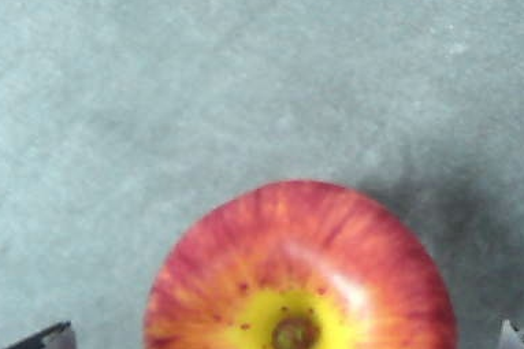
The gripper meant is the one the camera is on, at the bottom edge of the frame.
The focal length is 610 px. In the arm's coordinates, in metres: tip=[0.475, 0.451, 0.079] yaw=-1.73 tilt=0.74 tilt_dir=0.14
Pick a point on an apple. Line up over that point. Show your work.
Apple: pixel (300, 330)
Going straight down, the gripper lands at: (300, 339)
Gap right in the picture ≈ 0.004 m
Gap up in the picture ≈ -0.001 m
Picture right, in the arm's axes = (cos(yaw), sin(yaw)) = (cos(-1.73), sin(-1.73)) = (-0.159, -0.987)
Picture up, in the arm's axes = (-sin(yaw), cos(yaw)) = (0.987, -0.159)
Move = gap right × picture right + gap up × picture up = 0.004 × (-0.159, -0.987) + (-0.001) × (0.987, -0.159) = (-0.002, -0.004) m
Target = tip + move = (0.475, 0.451) + (-0.002, -0.004) = (0.473, 0.447) m
Length of the move = √((-0.002)² + (-0.004)²) = 0.004 m
Already lined up (within 0.02 m)? 0.004 < 0.02, so yes
